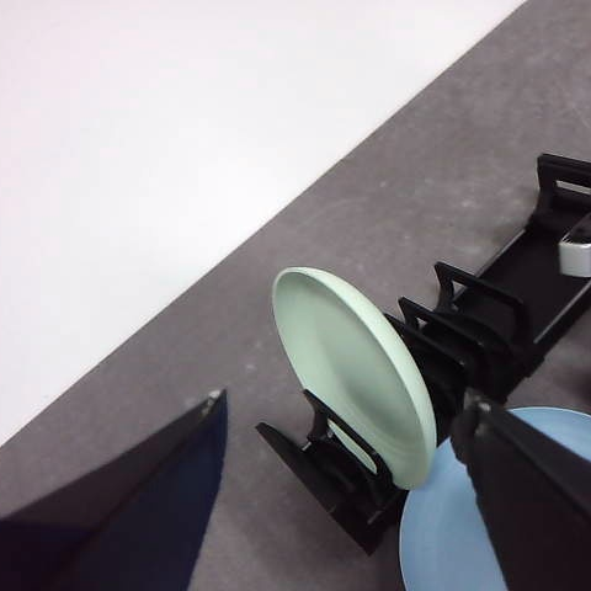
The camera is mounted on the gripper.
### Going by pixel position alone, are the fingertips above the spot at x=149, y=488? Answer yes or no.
Yes

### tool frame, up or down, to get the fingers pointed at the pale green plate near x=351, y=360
Down

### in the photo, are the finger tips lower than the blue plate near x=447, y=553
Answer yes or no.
No

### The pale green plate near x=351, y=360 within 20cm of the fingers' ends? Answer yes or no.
No

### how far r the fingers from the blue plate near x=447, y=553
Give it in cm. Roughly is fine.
36cm

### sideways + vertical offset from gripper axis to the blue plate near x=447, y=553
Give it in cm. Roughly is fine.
Right: 8cm, down: 27cm

